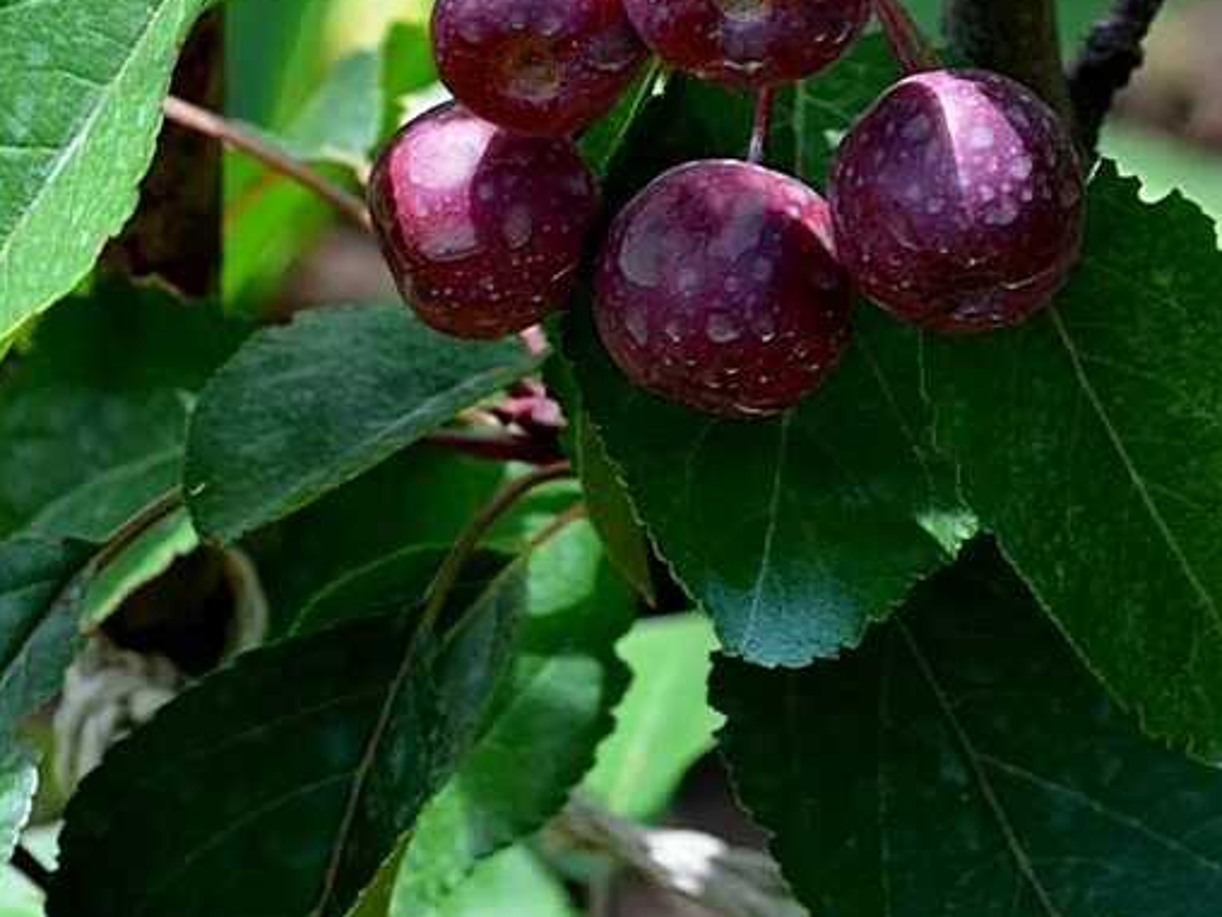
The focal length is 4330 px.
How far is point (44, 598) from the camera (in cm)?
46.4
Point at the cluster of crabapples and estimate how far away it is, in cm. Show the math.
Location: (715, 225)
Endpoints: (414, 119), (1078, 200)
Apparent size = √((1078 − 414)² + (200 − 119)²) = 669 px
Actual size ≈ 6.1 cm
Distance = focal length × actual size / apparent size = 4330 × 6.1 / 669 = 39.5 cm
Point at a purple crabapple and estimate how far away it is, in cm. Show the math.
Location: (722, 290)
Endpoints: (621, 213), (833, 371)
Apparent size = √((833 − 621)² + (371 − 213)²) = 264 px
Actual size ≈ 2.4 cm
Distance = focal length × actual size / apparent size = 4330 × 2.4 / 264 = 39.4 cm
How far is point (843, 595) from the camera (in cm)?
41.0
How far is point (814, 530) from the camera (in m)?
0.415
